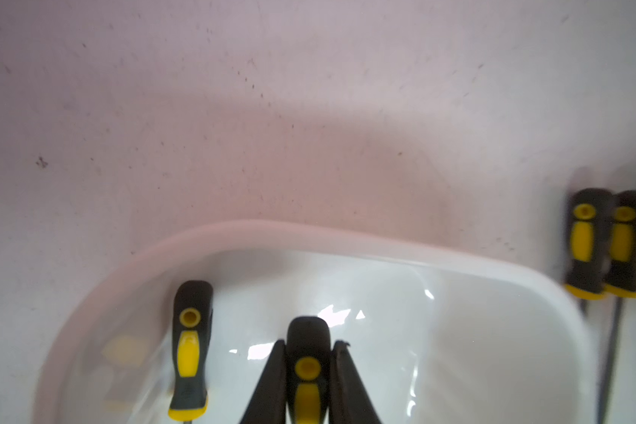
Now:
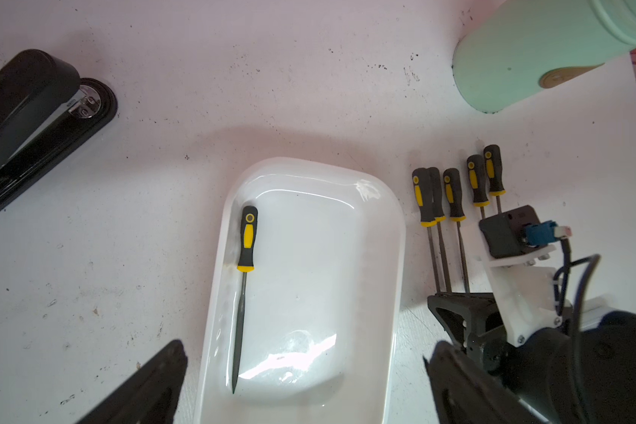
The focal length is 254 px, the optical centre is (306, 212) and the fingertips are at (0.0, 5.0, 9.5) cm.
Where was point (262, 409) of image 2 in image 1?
out of view
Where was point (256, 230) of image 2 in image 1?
[208, 335]
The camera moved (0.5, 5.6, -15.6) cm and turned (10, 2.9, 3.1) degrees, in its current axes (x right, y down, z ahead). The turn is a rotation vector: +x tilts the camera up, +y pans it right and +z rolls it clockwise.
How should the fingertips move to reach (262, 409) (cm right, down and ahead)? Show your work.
Match in image 1: out of view, so can't triangulate
Depth by eye: about 25.3 cm
Right of the camera: about -4.5 cm
Down from the camera: about 18.4 cm
Offset = (right, down, depth) - fingertips = (-4.5, 18.4, 25.3) - (0.0, 5.0, 9.5) = (-4.5, 13.4, 15.8) cm
Between the fingers? no
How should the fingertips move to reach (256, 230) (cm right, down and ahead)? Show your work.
Match in image 1: (208, 335)
Lens distortion: small
Without the rotation = (208, 335) rotated by (-10, -2.9, -3.1) degrees = (190, 406)
Disparity in y = 406 - 230 = 176 px
Pixels from centre = 406 - 212 = 194 px
Depth = (focal length * move down - pixels from centre * move ahead) / disparity = (254 * 5.6 - 194 * (-15.6)) / 176 = (1422.4 - (-3026.4)) / 176 = 4448.8 / 176 = 25.3 cm
Right of the camera = (x - centre x) * depth / focal length = (256 - 306) * 25.3 / 254 = -5.0 cm
Down from the camera = (y - centre y) * depth / focal length = (230 - 212) * 25.3 / 254 = 1.8 cm
Offset = (right, down, depth) - fingertips = (-5.0, 1.8, 25.3) - (0.0, 5.0, 9.5) = (-5.0, -3.2, 15.8) cm
Between the fingers? no
